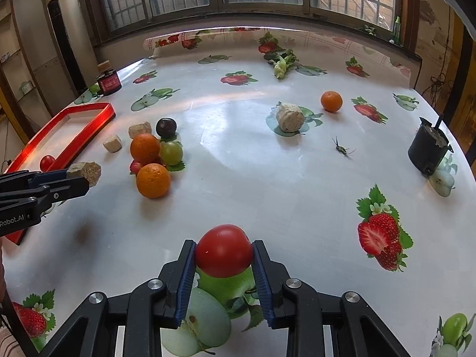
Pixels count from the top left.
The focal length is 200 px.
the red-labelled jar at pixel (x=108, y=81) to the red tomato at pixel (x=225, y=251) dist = 52.1 cm
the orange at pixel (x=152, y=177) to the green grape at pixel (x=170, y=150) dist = 4.5 cm
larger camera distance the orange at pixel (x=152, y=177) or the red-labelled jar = The red-labelled jar
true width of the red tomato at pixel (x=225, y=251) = 3.1 cm
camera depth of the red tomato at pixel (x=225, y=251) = 10.1 cm
